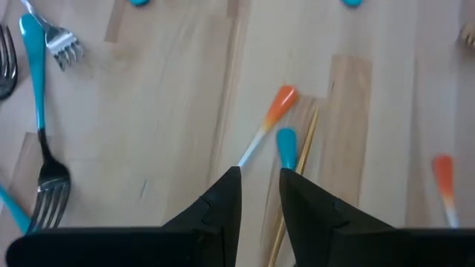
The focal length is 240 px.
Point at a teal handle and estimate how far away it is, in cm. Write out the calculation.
Location: (286, 133)
Opposite edges: (277, 149), (296, 149)
Span in the image = 296 - 277 = 19 px
True span ~ 1.7 cm
Distance = focal length * true span / span in the image = 240 * 1.7 / 19 = 21.5 cm
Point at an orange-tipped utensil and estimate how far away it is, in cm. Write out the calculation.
Location: (442, 162)
Opposite edges: (441, 154), (447, 220)
Span in the image = sqrt((447 - 441)**2 + (220 - 154)**2) = 66 px
True span ~ 6.2 cm
Distance = focal length * true span / span in the image = 240 * 6.2 / 66 = 22.5 cm
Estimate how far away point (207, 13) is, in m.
0.236
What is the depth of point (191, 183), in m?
0.213
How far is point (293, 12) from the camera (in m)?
0.243
